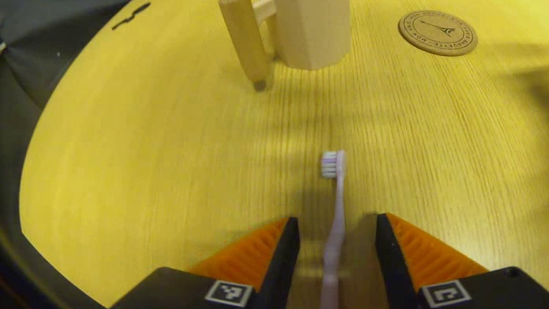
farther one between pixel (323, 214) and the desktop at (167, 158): desktop at (167, 158)
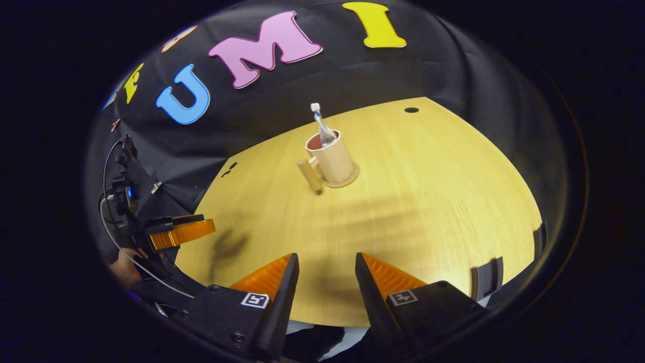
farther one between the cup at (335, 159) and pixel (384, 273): cup at (335, 159)
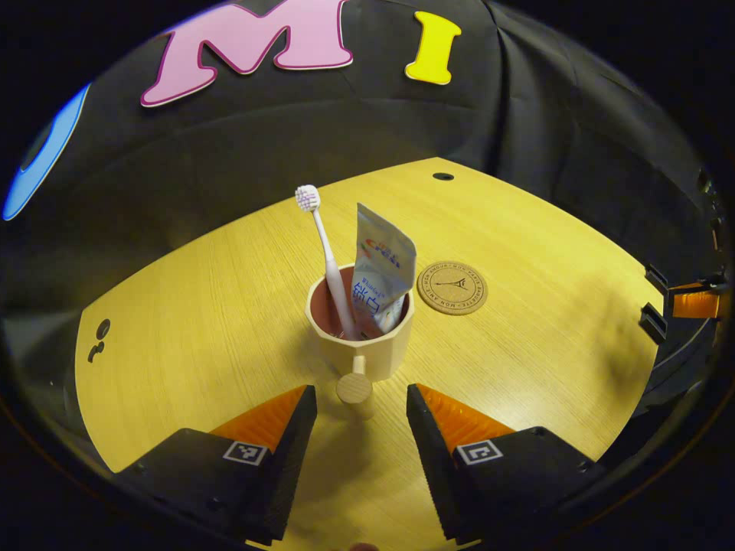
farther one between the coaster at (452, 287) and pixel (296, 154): pixel (296, 154)
